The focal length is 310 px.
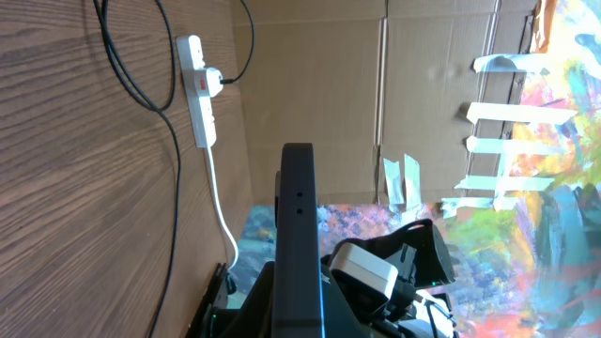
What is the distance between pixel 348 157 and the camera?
1025mm

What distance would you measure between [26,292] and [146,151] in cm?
22.1

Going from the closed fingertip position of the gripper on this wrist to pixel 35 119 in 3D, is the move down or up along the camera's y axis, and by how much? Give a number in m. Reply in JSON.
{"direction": "up", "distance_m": 0.077}

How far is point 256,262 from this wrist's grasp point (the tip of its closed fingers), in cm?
116.1

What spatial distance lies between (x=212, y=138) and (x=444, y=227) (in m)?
0.901

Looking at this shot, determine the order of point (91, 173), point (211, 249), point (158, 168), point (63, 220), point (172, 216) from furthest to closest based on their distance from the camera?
point (211, 249)
point (172, 216)
point (158, 168)
point (91, 173)
point (63, 220)

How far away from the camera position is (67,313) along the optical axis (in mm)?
287

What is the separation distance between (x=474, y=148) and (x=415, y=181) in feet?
0.700

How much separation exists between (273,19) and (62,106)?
714 mm

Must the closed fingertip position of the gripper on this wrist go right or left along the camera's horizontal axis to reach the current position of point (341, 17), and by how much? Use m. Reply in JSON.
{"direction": "right", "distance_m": 0.115}

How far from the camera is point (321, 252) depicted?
1.169 m

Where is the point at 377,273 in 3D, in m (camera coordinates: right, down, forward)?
(0.052, 0.071, 0.208)

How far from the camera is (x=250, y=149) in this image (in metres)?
1.024

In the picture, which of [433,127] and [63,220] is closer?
[63,220]

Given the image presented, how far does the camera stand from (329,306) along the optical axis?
6.8 centimetres

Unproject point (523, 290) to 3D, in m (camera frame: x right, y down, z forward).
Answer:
(0.889, 0.485, 1.209)

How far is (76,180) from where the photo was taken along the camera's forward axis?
0.995 ft

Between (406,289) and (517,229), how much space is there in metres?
1.148

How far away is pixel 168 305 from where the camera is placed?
1.565 ft

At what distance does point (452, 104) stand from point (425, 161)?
0.196 meters

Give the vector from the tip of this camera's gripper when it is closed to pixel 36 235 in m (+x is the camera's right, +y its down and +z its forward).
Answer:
(-0.226, 0.022, 0.163)

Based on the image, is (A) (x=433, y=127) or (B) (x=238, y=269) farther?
(B) (x=238, y=269)

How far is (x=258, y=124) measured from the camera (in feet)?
3.259

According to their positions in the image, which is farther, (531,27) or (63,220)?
(531,27)

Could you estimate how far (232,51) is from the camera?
34.59 inches

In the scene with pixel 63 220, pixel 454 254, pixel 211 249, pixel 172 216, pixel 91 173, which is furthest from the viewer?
pixel 454 254

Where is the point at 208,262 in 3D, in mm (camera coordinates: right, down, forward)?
(-197, 196, 643)
